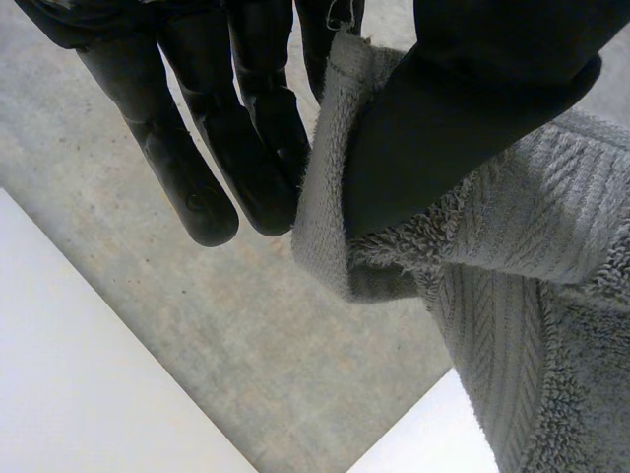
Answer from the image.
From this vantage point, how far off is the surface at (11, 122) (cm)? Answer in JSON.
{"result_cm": 75.2}
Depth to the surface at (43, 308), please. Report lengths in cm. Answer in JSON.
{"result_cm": 58.0}
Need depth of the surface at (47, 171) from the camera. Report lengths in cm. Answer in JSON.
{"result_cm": 75.1}
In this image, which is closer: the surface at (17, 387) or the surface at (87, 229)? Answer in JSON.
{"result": "surface at (17, 387)"}
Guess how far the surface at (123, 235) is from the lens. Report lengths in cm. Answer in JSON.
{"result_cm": 75.1}
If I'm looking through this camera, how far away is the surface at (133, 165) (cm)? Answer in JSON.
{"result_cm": 75.9}
